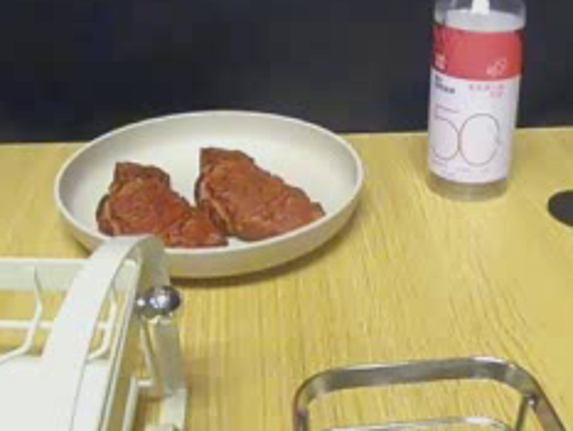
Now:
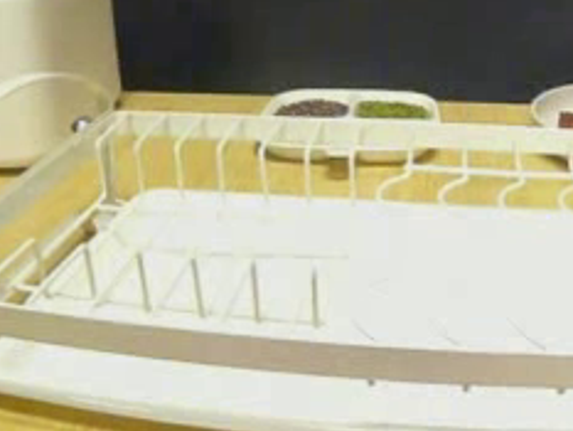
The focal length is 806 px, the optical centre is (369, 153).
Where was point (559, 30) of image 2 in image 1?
[170, 31]
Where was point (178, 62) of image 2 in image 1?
out of view
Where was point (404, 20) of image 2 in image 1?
out of view
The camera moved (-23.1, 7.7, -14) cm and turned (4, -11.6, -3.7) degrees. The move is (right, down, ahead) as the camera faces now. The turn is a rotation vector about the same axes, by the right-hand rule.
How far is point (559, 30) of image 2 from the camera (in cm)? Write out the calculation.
Match in image 1: (170, 31)
Lens distortion: too large to triangulate
Estimated depth ≈ 80.5 cm
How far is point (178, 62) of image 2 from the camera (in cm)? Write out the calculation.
Match in image 1: out of view, so can't triangulate
Estimated depth ≈ 86.9 cm
